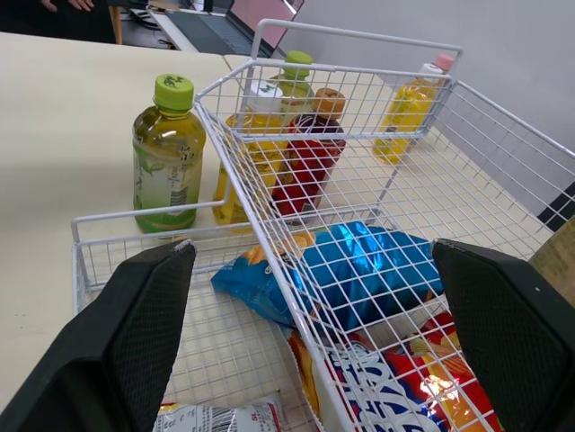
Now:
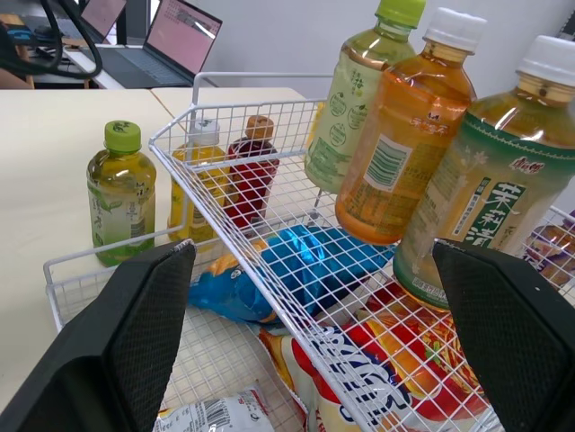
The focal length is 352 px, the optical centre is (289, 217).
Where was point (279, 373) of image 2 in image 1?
[305, 390]
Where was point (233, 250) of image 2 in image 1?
[263, 244]
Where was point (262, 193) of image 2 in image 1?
[320, 177]
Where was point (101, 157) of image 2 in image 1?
[149, 113]
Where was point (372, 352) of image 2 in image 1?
[423, 395]
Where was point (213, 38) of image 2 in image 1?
[294, 13]
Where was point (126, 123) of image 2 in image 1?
[179, 78]
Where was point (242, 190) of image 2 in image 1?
[295, 170]
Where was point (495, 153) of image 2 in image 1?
out of view
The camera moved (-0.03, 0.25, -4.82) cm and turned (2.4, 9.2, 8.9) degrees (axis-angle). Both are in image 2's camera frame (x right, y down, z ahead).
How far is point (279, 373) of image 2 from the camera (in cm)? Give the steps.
Same point in image 1: (305, 390)
Lens distortion: small
Corrected for the turn = (305, 390) rotated by (-2.4, -9.2, -8.9) degrees = (277, 408)
Parallax in y = 408 - 373 = 35 px
Pixels from centre = 408 - 217 = 191 px
Depth = (focal length * move down - pixels from centre * move ahead) / parallax = (352 * 0.25 - 191 * (-4.82)) / 35 = (88 - (-920.62)) / 35 = 1008.62 / 35 = 28.8 cm
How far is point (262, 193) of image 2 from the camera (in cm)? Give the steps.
Same point in image 1: (320, 177)
Lens distortion: small
Corrected for the turn = (320, 177) rotated by (-2.4, -9.2, -8.9) degrees = (258, 192)
Parallax in x = 258 - 262 = -4 px, too small to triangulate
Depth ~ 41.0 cm
